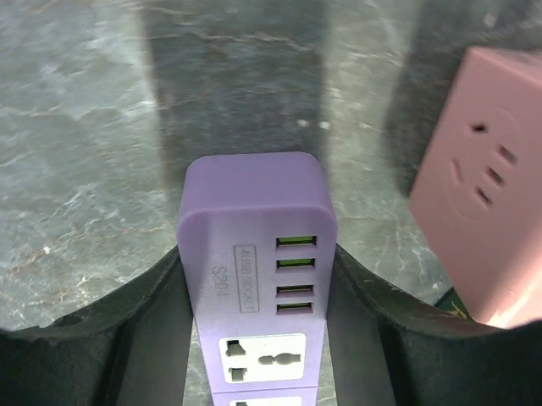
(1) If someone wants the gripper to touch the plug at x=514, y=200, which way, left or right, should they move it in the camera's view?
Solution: right
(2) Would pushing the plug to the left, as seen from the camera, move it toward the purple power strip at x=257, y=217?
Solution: yes
